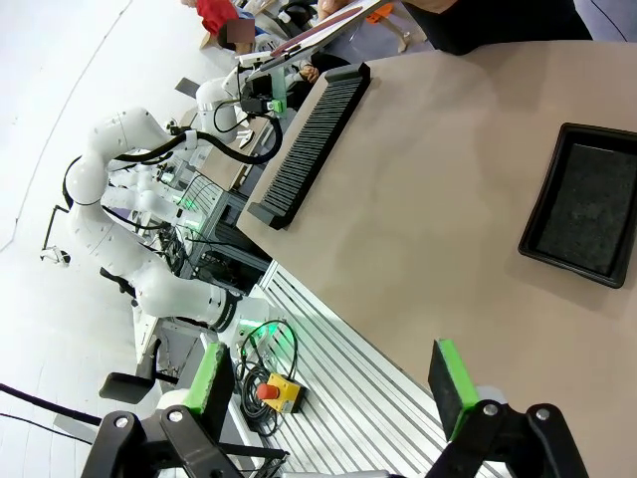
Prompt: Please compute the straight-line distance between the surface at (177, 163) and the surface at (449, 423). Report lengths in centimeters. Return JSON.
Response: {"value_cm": 413.0}

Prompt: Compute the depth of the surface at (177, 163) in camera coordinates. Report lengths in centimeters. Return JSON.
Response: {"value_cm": 376.2}

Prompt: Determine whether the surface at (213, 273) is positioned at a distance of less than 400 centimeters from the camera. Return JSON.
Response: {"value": true}

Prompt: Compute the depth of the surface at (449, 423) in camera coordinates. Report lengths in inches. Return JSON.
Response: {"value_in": 4.1}

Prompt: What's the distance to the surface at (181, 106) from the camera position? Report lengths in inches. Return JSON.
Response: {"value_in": 167.3}

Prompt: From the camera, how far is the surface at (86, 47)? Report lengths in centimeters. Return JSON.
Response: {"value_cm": 341.1}

